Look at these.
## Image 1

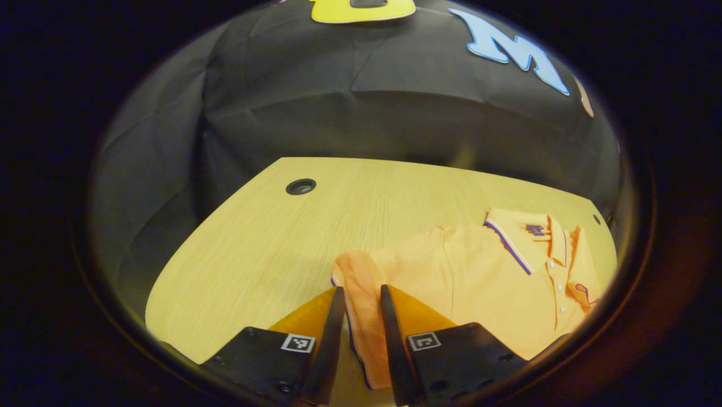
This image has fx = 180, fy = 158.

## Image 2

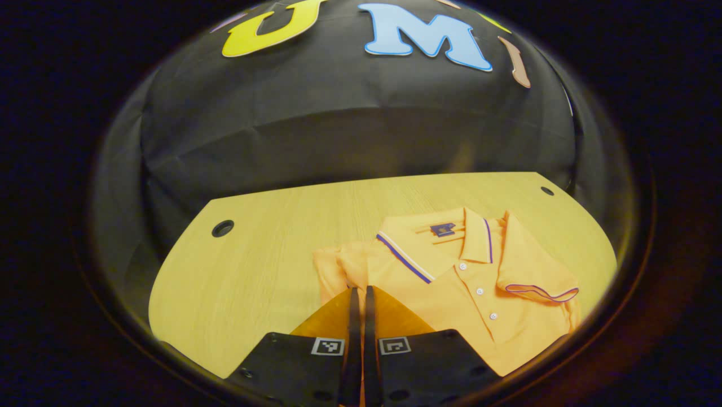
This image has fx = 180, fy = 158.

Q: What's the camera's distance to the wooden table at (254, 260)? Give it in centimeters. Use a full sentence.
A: The wooden table at (254, 260) lies at roughly 21.1 cm from the camera.
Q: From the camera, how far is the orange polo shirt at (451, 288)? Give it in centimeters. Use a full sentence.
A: The photo places the orange polo shirt at (451, 288) at a depth of 15.5 cm.
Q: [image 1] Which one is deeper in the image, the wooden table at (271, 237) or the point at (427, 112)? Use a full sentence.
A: Of the point at (427, 112) and the wooden table at (271, 237), the one sitting further away is the point at (427, 112).
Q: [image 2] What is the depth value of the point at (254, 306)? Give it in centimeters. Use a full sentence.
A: From where the picture was taken, the point at (254, 306) is about 14.7 cm away.
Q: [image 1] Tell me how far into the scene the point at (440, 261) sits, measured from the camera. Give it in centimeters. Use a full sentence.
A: The distance from the camera to the point at (440, 261) comes out to 17.1 cm.
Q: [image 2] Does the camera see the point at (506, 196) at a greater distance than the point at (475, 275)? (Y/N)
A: Y
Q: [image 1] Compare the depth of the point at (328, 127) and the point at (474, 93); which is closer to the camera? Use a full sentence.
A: From the camera's viewpoint, the closer of the point at (328, 127) and the point at (474, 93) is the point at (474, 93).
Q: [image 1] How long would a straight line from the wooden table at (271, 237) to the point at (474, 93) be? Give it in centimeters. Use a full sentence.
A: The wooden table at (271, 237) and the point at (474, 93) are 48.6 cm apart.
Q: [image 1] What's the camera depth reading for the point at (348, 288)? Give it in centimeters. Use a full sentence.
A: From the lens, the point at (348, 288) is about 13.7 cm away.
